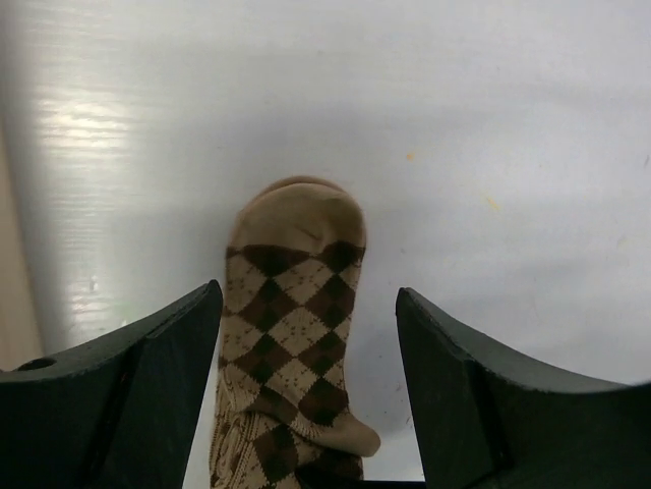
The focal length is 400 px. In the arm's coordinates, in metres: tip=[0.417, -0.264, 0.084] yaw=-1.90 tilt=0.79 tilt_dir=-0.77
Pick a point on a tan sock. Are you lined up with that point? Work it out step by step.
Tan sock: pixel (295, 254)
Where the gripper would land if lowered vertically: (264, 259)
Error right in the image ≈ 0.016 m
Error up in the image ≈ 0.002 m
Image right, in the arm's axes = (cos(yaw), sin(yaw)) = (cos(-1.90), sin(-1.90)) = (-0.323, -0.946)
Image up, in the arm's axes = (-sin(yaw), cos(yaw)) = (0.946, -0.323)
Move = error right * image right + error up * image up = 0.016 * (-0.323, -0.946) + 0.002 * (0.946, -0.323) = (-0.003, -0.016) m
Goal = tip + move = (0.417, -0.264) + (-0.003, -0.016) = (0.414, -0.280) m
Distance to move = sqrt((-0.003)^2 + (-0.016)^2) = 0.016 m
Lined up (within 0.02 m)? 0.016 < 0.02, so yes
